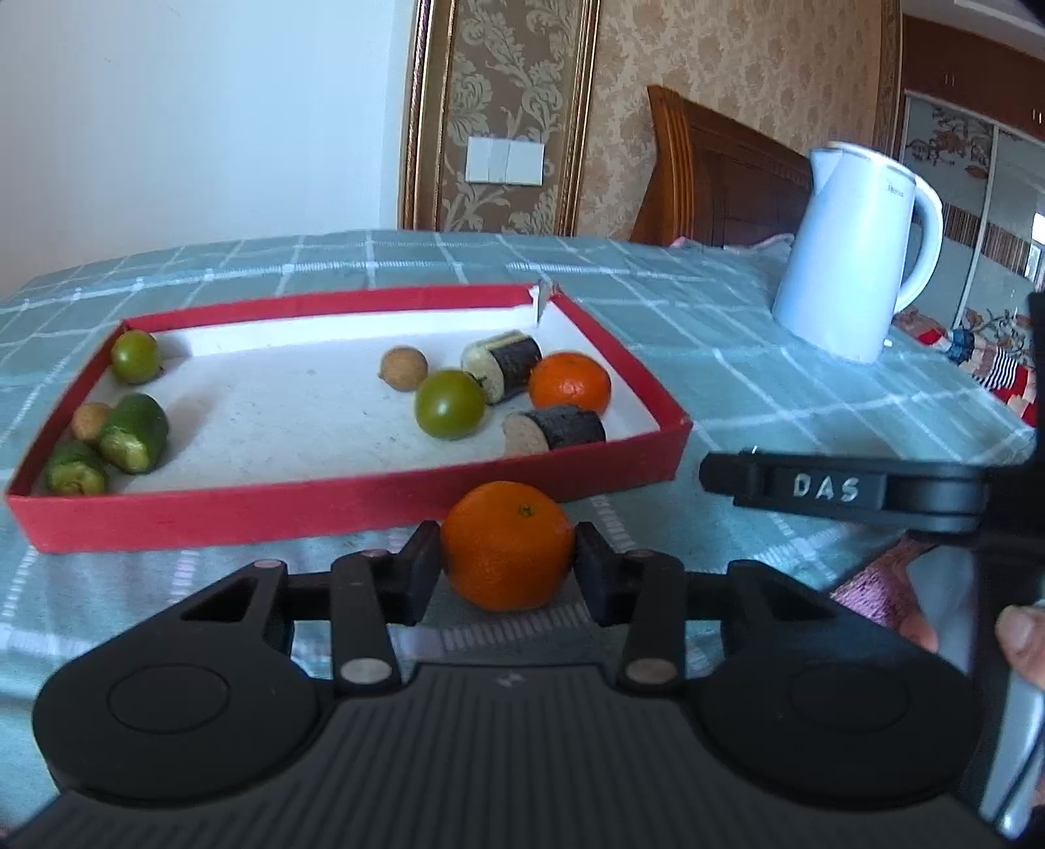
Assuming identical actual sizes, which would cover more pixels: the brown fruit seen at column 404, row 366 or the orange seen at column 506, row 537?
the orange
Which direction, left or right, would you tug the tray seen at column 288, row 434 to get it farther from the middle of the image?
left
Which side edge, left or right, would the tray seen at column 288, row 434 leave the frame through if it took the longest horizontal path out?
right
